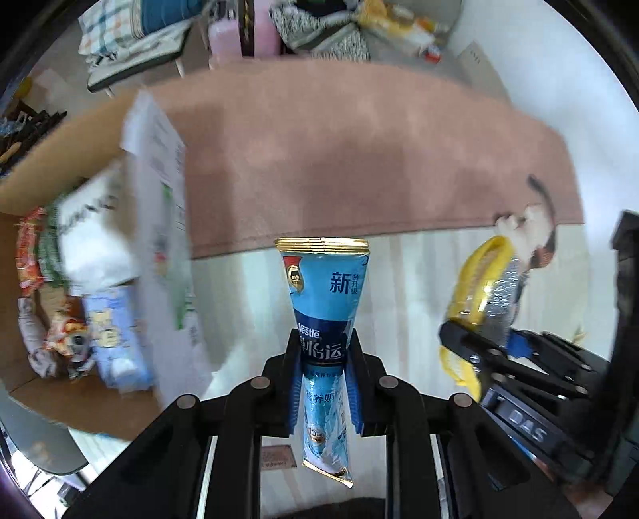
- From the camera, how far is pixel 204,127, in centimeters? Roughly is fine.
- 21 centimeters
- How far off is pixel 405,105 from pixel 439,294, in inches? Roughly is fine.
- 10 inches
